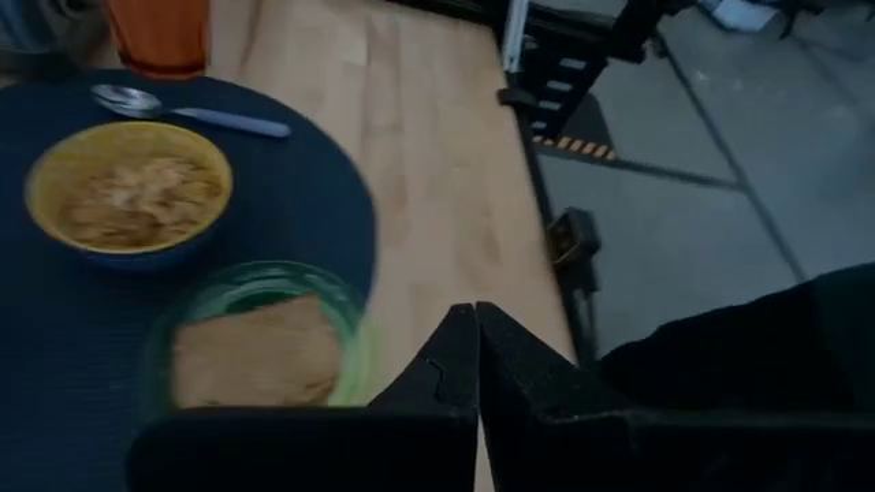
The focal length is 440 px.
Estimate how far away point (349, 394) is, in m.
0.332
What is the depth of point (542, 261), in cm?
46.2
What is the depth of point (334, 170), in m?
0.445
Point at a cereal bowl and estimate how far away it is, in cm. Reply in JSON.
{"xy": [84, 156], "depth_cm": 32.4}
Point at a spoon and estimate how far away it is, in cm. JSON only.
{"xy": [123, 100], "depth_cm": 40.2}
